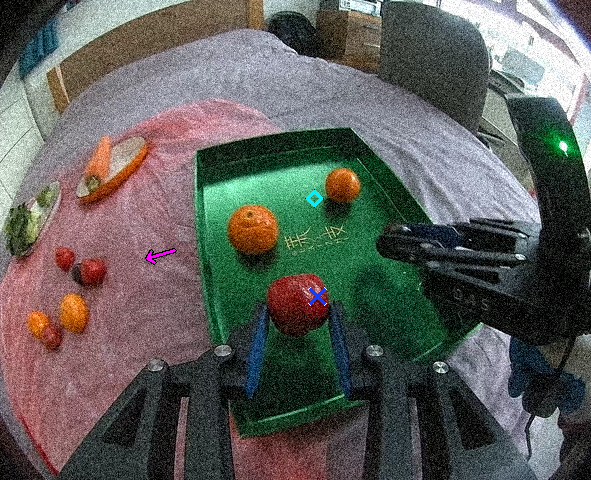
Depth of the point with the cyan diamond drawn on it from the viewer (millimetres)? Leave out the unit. 250
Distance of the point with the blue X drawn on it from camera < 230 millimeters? yes
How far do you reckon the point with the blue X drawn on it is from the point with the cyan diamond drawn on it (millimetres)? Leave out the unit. 157
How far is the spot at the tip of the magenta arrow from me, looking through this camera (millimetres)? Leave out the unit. 199
